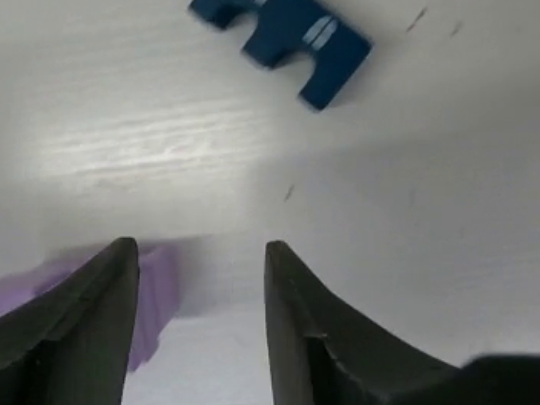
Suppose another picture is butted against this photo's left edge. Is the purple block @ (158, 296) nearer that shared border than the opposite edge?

yes

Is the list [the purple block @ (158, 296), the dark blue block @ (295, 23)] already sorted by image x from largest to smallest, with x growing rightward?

no

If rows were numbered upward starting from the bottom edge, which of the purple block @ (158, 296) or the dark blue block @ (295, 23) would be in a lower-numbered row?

the purple block

